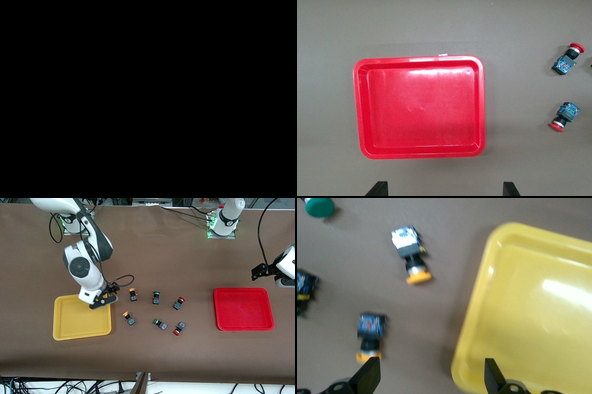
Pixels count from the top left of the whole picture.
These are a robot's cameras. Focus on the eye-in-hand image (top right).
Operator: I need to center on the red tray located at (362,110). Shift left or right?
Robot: Left
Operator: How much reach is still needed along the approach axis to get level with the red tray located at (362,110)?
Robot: Approximately 342 millimetres
